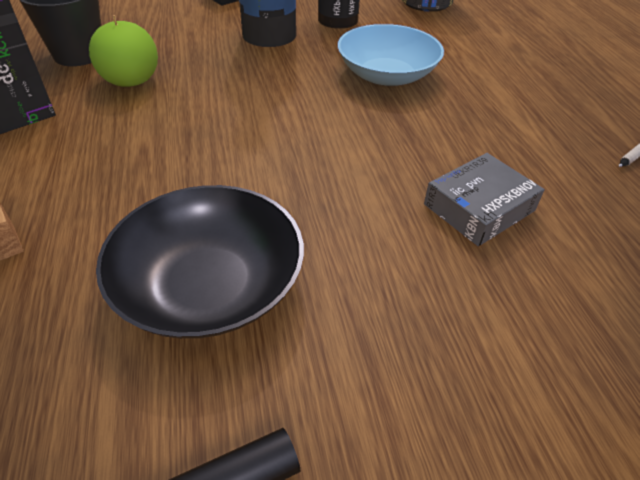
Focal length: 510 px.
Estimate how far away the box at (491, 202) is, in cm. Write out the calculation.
Actual size ≈ 7.2 cm
Edges: (451, 171), (516, 221)
Size in pixels = √((516 − 451)² + (221 − 171)²) = 82 px
Depth = focal length × actual size ÷ size in pixels = 510 × 7.2 ÷ 82 = 44.8 cm
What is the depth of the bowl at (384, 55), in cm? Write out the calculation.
Actual size ≈ 12.4 cm
Edges: (341, 55), (443, 55)
Size in pixels = 443 − 341 = 102 px
Depth = focal length × actual size ÷ size in pixels = 510 × 12.4 ÷ 102 = 62.0 cm
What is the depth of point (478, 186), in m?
0.451
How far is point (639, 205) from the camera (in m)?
0.479
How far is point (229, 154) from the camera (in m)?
0.521
